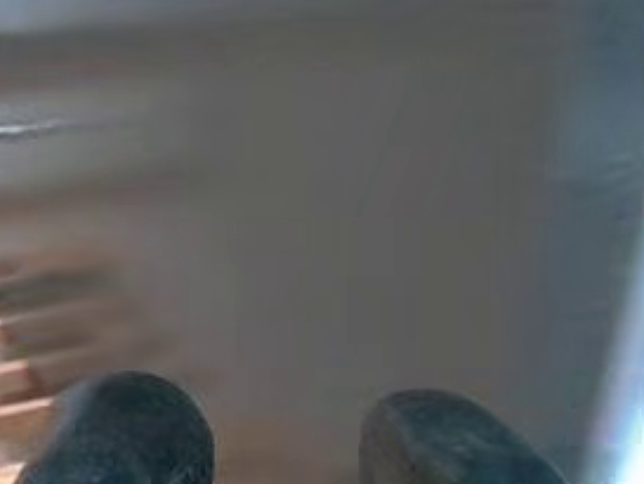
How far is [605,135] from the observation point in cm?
12.7

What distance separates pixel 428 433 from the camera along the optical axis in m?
0.082

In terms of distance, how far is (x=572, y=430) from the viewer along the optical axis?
0.146 metres

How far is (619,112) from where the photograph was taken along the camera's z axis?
4.93 inches

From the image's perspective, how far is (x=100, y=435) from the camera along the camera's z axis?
76 millimetres

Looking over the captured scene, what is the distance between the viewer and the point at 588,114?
5.03 inches

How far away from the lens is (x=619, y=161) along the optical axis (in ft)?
0.418

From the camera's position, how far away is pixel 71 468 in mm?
70

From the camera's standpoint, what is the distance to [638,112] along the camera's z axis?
12.4 cm

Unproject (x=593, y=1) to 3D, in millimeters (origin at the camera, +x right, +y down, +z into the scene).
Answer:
(32, -29, 123)
